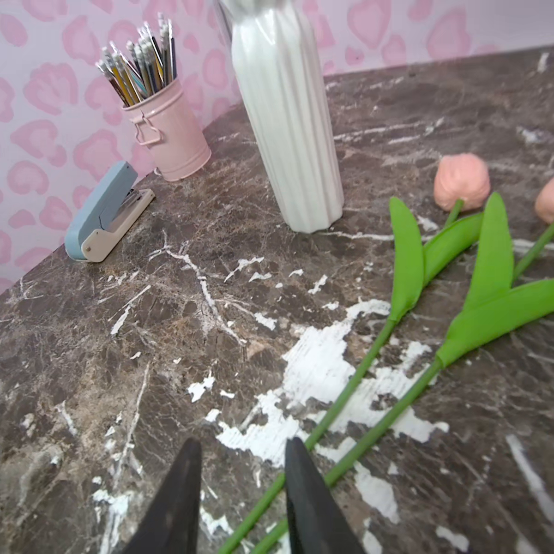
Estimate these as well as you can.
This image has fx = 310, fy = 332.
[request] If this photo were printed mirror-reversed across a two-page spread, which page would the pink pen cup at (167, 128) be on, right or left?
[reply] right
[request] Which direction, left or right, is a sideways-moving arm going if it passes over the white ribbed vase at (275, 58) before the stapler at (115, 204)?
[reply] left
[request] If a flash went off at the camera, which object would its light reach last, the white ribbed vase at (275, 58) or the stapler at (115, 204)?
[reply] the stapler
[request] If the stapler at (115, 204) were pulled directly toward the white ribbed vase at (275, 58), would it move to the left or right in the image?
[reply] right
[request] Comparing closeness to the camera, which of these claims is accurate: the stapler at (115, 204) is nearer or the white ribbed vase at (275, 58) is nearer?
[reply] the white ribbed vase is nearer
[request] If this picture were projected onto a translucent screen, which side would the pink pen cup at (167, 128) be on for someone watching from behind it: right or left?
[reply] right
